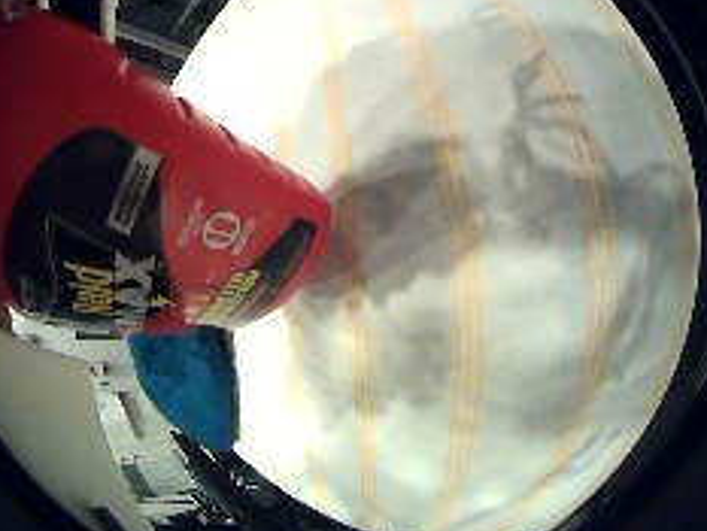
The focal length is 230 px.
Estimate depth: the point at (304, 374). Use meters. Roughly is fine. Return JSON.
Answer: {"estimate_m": 0.17}
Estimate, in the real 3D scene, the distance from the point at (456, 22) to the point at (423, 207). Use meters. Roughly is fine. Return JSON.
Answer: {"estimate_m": 0.13}
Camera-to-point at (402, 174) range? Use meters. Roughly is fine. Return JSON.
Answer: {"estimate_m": 0.12}
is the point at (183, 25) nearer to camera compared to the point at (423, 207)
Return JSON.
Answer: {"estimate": false}
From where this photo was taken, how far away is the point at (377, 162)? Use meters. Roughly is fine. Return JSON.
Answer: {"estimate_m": 0.13}
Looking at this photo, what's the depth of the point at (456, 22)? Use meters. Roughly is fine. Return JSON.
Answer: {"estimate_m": 0.08}
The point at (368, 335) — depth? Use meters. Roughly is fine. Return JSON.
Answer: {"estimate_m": 0.14}
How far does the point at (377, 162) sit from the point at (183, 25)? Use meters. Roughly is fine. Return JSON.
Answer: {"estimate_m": 3.54}
